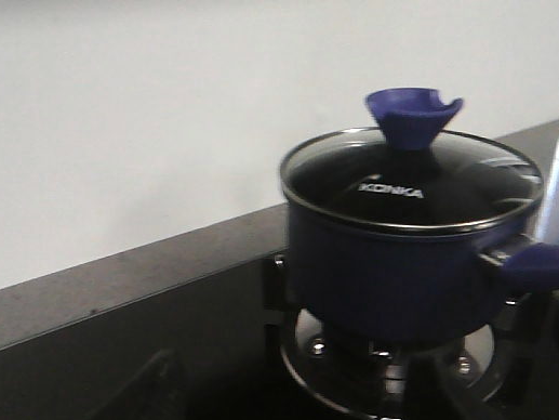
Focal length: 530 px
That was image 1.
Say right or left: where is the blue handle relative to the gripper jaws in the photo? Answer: right
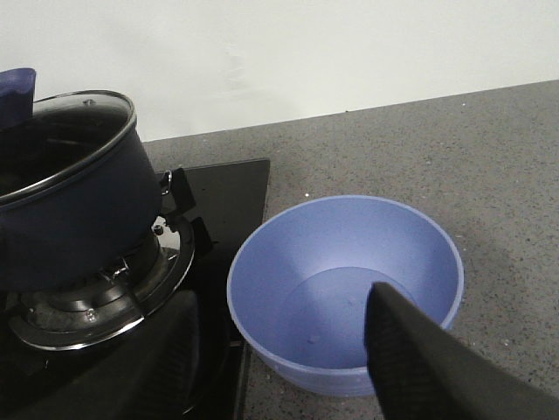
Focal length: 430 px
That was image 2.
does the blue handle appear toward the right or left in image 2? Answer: left
